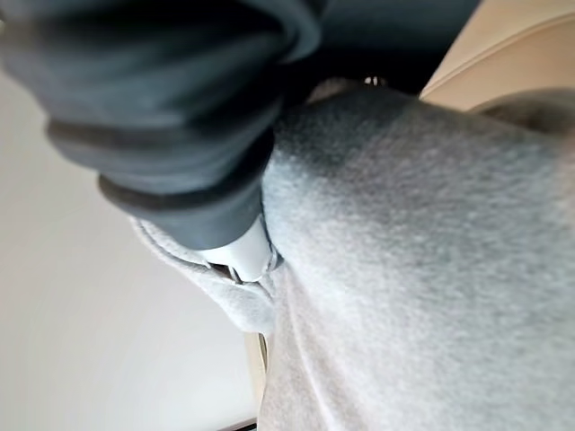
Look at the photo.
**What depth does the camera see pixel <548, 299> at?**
approx. 0.064 m

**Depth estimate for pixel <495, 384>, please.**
approx. 0.071 m

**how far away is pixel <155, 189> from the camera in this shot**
approx. 0.067 m

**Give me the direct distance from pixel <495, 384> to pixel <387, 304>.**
approx. 0.030 m

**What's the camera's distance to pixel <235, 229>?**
approx. 0.087 m

